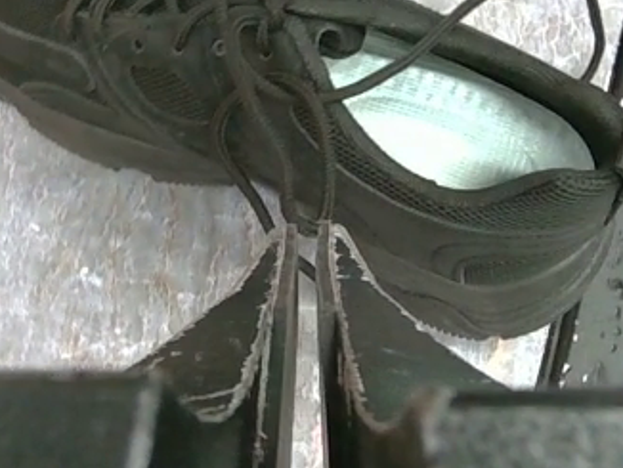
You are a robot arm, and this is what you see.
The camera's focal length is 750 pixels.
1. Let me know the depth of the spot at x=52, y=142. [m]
around 0.315 meters
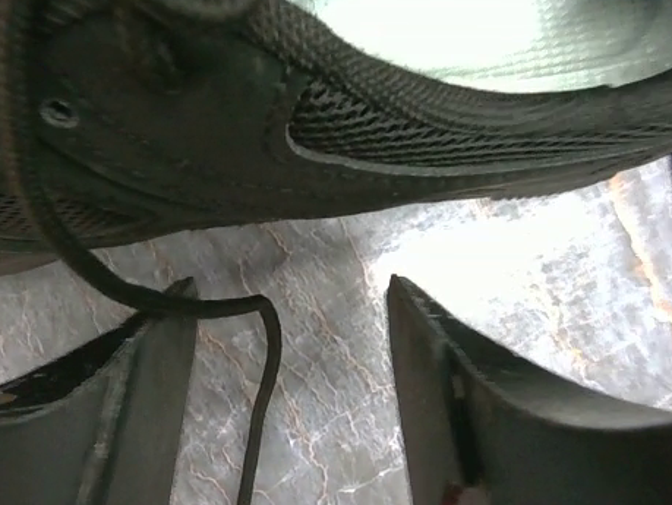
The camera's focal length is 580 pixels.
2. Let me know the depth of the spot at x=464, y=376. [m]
around 0.089 meters
